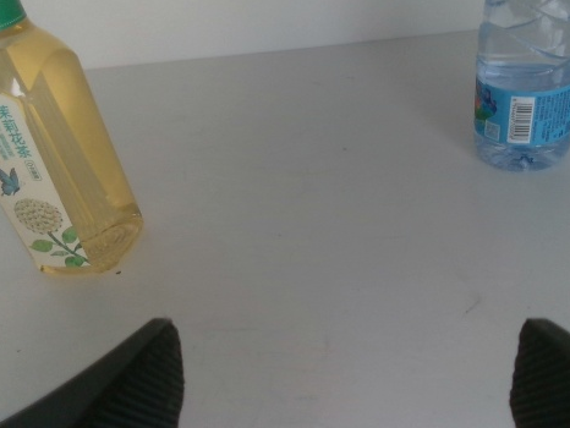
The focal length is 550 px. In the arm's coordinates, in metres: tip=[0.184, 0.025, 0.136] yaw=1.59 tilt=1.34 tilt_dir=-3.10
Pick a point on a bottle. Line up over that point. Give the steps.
Bottle: pixel (11, 89)
Spot straight below the gripper: below the picture
Error right in the picture ≈ -0.157 m
Error up in the picture ≈ 0.174 m
Picture right, in the arm's axes = (cos(yaw), sin(yaw)) = (cos(1.59), sin(1.59)) = (-0.019, 1.000)
Picture up, in the arm's axes = (-sin(yaw), cos(yaw)) = (-1.000, -0.019)
Move = error right · picture right + error up · picture up = -0.157 · (-0.019, 1.000) + 0.174 · (-1.000, -0.019) = (-0.171, -0.160) m
New position = tip + move = (0.184, 0.025) + (-0.171, -0.160) = (0.013, -0.135) m
Length of the move = √((-0.171)² + (-0.160)²) = 0.234 m
Lined up to begin with (within 0.02 m)? 0.234 ≥ 0.02, so no
